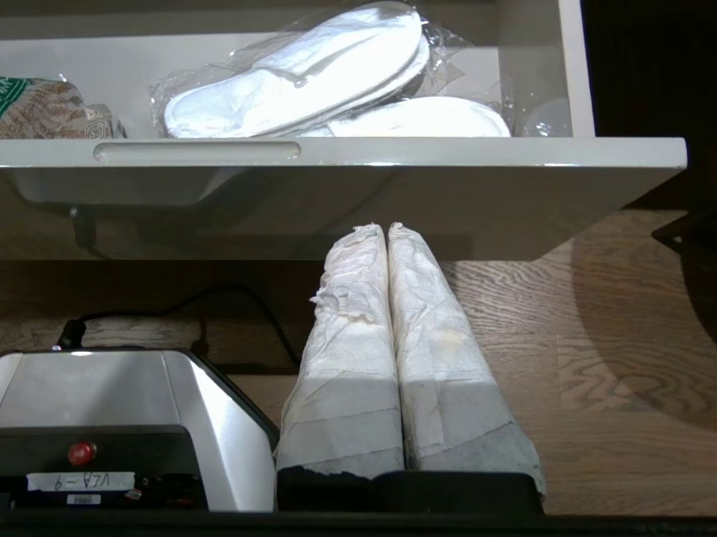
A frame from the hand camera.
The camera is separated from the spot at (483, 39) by 51 cm.
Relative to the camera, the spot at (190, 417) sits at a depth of 57 cm.
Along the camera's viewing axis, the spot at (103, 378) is 57 cm out.
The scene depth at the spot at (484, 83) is 50 cm.
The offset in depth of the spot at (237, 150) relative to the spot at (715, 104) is -64 cm.
